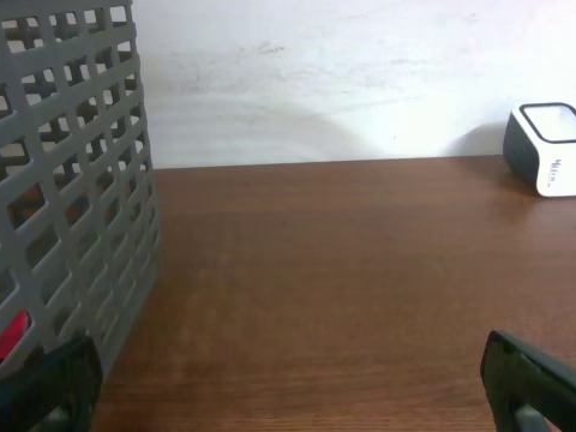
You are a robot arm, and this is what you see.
Q1. Range to point [99, 131]?
Options: 10.1 cm | 15.5 cm | 23.9 cm
A1. 23.9 cm

Q2. Note to self: check how much farther point [354, 283] is from the camera than point [95, 96].
Options: 13.7 cm | 25.1 cm | 7.5 cm
A2. 13.7 cm

Q3. Report the depth value at point [25, 54].
Options: 9.9 cm | 17.4 cm
A3. 17.4 cm

Q4. Estimate how far from the lens point [390, 52] is.
Options: 54.8 cm | 119.8 cm
A4. 54.8 cm

